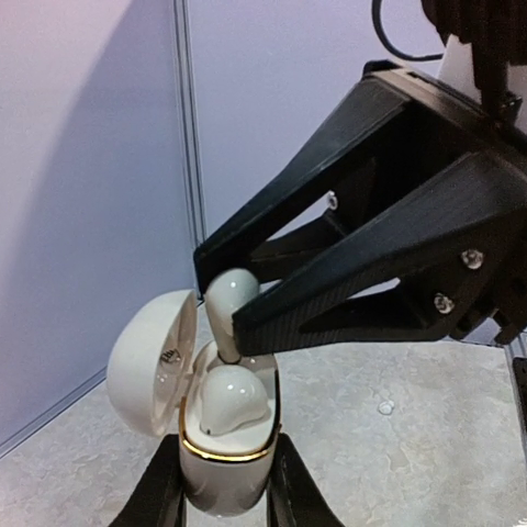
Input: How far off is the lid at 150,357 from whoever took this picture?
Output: I'd estimate 7.6 centimeters.
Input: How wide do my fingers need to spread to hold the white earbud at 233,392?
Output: Something like 1.4 centimeters.
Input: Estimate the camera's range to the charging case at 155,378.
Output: The depth is 7.4 centimeters.
